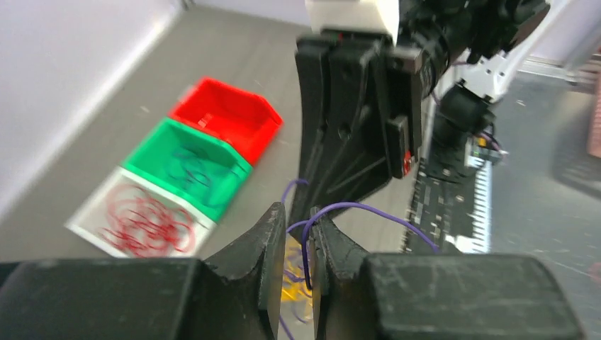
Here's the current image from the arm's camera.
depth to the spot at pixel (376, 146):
20.1 cm
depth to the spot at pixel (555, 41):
68.8 cm
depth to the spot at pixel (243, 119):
65.7 cm
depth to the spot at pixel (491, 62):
45.0 cm
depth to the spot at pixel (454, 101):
50.9 cm
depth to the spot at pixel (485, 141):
61.3 cm
